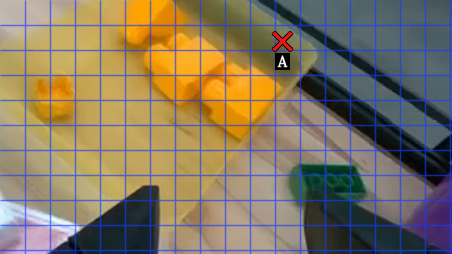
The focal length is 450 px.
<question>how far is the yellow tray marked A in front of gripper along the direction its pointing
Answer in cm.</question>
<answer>36.7 cm from the fingertips.</answer>
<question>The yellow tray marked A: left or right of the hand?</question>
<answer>Pretty sure it's right.</answer>
